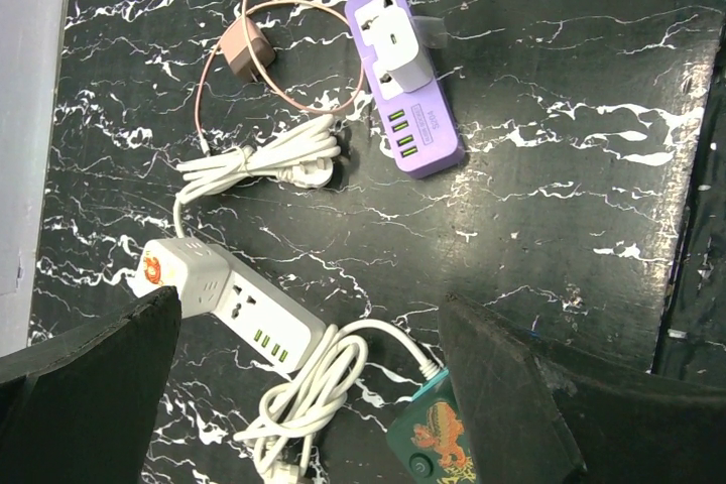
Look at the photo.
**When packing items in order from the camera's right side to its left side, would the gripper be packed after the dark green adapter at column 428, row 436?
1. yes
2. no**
1.

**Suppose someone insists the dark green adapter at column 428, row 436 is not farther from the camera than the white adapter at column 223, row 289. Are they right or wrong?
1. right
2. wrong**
1.

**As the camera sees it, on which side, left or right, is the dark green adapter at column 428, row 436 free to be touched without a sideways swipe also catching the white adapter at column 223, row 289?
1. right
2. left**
1.

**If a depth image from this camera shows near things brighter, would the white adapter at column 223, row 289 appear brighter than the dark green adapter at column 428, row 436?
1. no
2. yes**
1.

